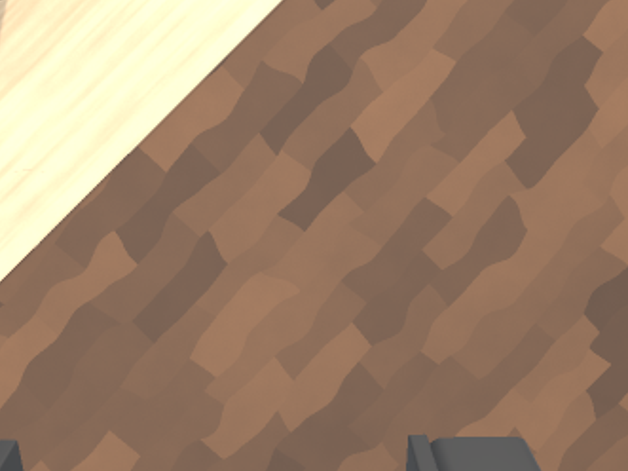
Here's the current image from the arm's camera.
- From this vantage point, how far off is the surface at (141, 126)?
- 34.4 cm.
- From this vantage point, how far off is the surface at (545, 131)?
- 37.0 cm.
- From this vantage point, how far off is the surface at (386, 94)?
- 35.9 cm.
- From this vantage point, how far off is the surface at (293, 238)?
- 35.7 cm.
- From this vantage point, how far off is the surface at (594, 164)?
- 37.5 cm.
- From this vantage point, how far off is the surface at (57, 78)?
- 33.8 cm.
